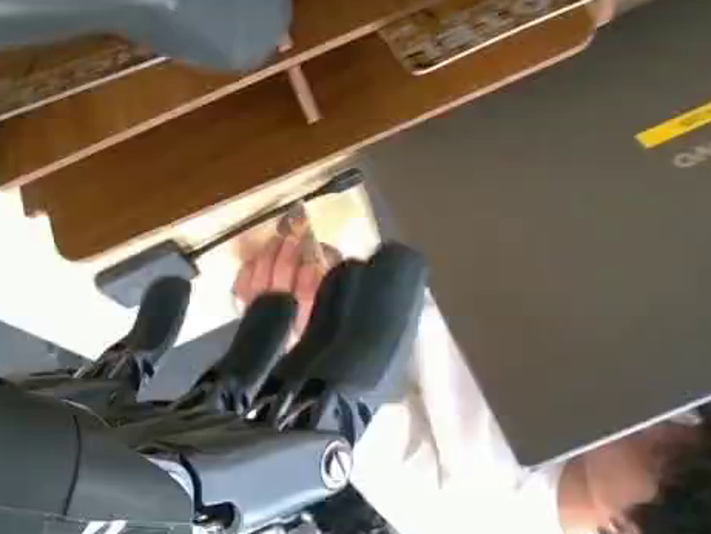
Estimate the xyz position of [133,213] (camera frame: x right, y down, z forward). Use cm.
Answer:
(-7.6, -1.8, 22.1)

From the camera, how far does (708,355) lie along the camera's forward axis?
1.037 feet

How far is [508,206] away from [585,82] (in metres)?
0.108

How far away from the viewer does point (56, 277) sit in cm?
47.7

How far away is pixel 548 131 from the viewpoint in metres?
0.418

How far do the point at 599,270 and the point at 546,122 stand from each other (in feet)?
0.373

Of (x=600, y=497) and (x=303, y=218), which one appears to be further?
(x=600, y=497)

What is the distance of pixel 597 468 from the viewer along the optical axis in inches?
30.33

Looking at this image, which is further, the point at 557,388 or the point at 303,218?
the point at 303,218

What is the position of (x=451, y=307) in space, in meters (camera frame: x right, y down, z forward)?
(0.050, 0.022, 0.361)

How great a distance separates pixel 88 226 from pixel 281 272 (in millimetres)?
292

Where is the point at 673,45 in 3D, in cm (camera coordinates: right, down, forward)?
(19.6, -13.8, 43.4)

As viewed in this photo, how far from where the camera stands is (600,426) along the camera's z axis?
307 millimetres

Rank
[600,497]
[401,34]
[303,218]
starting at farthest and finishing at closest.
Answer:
[600,497] > [303,218] > [401,34]

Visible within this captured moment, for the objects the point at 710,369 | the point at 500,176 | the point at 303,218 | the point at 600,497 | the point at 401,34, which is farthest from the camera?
the point at 600,497

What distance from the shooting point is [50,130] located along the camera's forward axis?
0.203m

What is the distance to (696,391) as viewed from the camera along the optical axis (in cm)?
30.7

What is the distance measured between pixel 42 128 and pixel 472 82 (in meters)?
0.141

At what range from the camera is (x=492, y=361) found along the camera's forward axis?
337 millimetres

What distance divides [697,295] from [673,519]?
0.429 meters

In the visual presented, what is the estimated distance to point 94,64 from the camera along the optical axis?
6.80 inches

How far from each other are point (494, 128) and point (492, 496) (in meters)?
0.566

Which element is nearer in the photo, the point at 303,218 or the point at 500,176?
the point at 500,176
